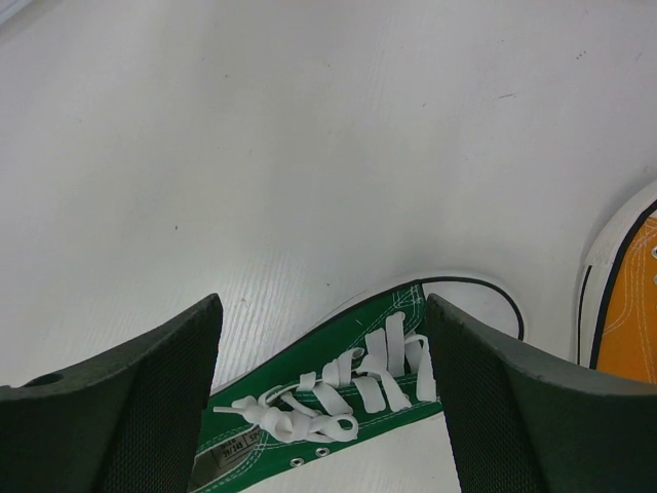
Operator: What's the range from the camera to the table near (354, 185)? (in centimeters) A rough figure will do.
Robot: 31 cm
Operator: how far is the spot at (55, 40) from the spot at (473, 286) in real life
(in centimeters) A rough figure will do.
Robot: 43 cm
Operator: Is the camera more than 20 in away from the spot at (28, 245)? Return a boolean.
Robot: false
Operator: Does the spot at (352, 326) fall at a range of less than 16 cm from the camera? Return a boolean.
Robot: false
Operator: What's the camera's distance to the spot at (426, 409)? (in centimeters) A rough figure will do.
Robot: 25 cm
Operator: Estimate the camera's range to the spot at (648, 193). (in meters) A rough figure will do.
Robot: 0.26 m
